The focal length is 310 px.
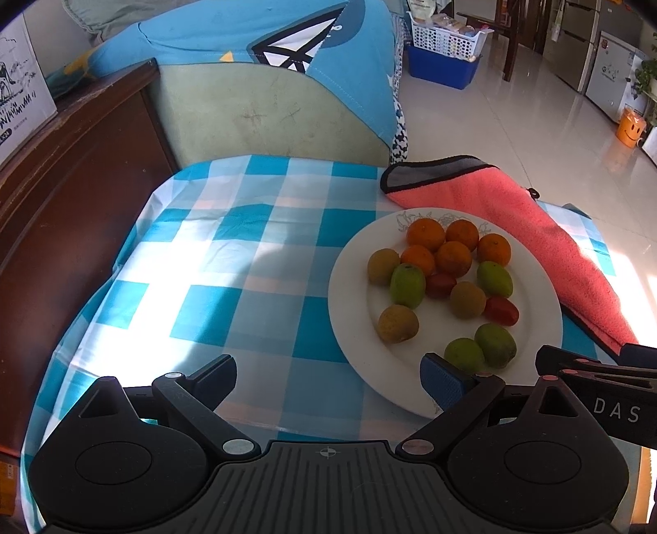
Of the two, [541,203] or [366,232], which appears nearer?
[366,232]

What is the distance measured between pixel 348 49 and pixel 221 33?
143 mm

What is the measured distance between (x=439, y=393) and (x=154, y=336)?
239 mm

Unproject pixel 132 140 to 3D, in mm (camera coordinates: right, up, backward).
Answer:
(-244, 178, -292)

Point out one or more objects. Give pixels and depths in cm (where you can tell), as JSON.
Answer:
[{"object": "coral-pink towel", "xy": [534, 242], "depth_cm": 25.0}, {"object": "dark wooden cabinet", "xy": [62, 185]}, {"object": "plate", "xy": [349, 321], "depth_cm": 22.6}, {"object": "sofa", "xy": [271, 111], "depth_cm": 32.6}, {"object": "checked tablecloth", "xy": [230, 263], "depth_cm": 28.3}]

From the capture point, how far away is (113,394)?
7.3cm

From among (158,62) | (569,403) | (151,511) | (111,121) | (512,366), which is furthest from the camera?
(158,62)

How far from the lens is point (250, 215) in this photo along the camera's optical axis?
0.32 meters

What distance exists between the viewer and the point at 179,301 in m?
0.26

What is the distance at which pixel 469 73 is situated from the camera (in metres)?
1.25

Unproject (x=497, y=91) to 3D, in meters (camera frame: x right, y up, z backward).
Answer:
(0.986, 1.129, -1.340)

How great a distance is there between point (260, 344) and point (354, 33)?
12.32 inches

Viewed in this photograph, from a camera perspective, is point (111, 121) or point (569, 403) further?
point (111, 121)

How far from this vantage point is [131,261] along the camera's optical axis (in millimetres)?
301

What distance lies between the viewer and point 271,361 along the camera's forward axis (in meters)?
0.22

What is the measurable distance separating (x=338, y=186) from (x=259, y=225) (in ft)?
0.34

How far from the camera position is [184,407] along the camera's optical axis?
0.07 meters

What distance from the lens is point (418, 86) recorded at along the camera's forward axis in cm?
130.9
